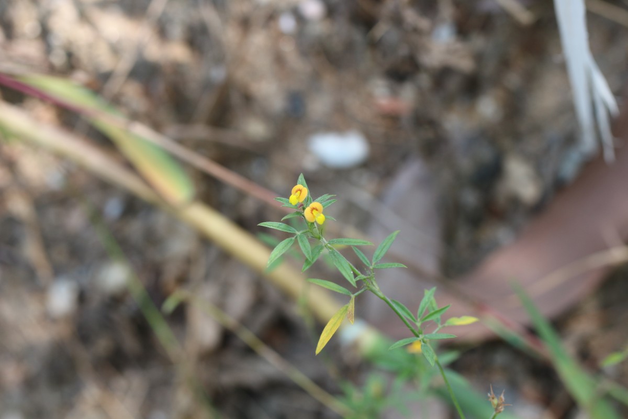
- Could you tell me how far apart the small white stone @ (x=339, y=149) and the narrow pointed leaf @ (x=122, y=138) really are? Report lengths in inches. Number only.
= 3.5
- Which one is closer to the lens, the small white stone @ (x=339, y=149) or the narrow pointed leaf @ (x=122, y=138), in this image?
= narrow pointed leaf
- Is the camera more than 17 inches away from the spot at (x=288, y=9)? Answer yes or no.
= no
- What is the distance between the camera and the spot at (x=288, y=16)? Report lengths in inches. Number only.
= 11.7
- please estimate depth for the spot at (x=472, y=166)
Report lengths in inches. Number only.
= 10.9
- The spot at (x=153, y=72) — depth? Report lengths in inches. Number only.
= 11.4
